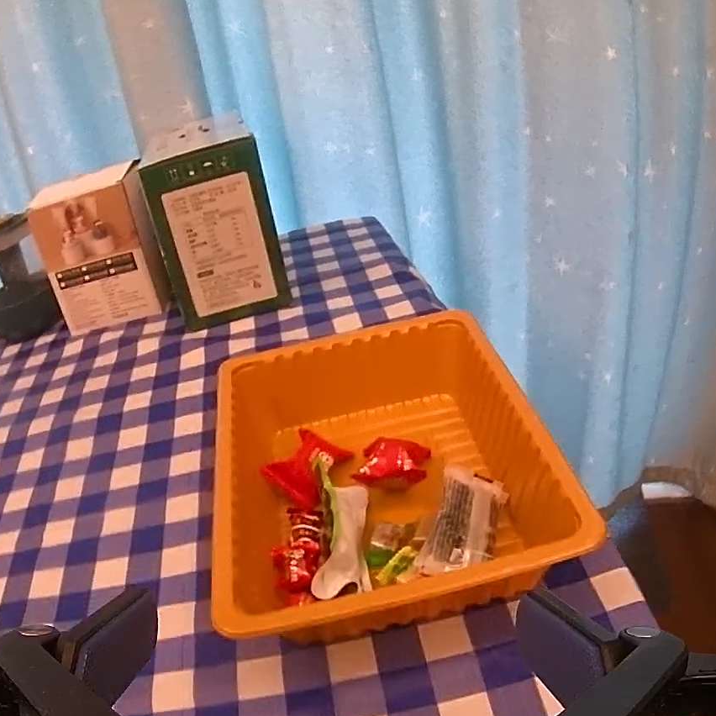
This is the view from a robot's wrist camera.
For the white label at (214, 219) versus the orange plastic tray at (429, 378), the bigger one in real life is the orange plastic tray.
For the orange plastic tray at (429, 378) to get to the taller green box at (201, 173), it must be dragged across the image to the left.
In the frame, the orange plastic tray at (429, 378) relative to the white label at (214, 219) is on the right.
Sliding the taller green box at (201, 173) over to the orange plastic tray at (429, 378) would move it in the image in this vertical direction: down.
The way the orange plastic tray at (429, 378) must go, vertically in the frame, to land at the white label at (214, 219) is up.
